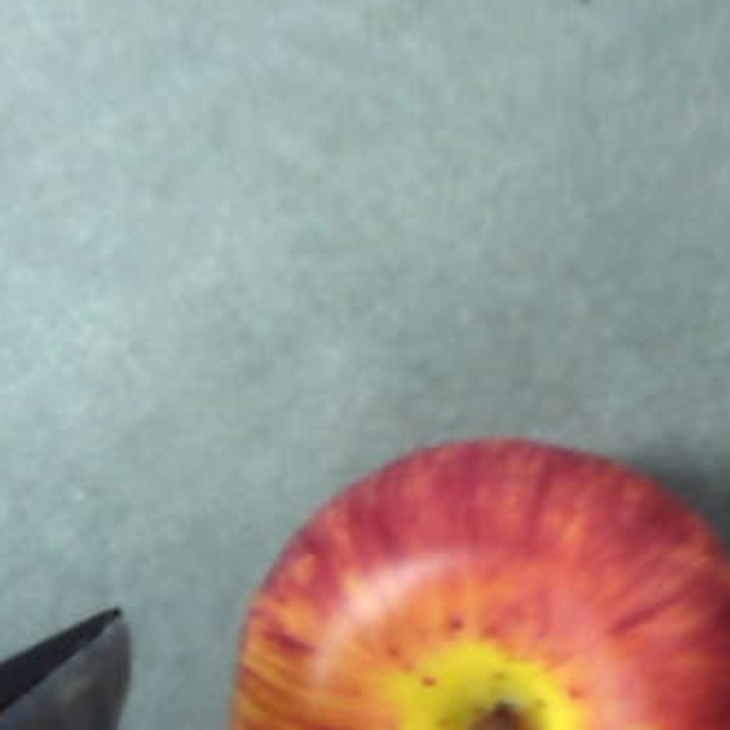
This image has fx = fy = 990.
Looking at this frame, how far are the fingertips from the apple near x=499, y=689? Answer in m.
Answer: The fingertips are 0.017 metres from the apple near x=499, y=689.
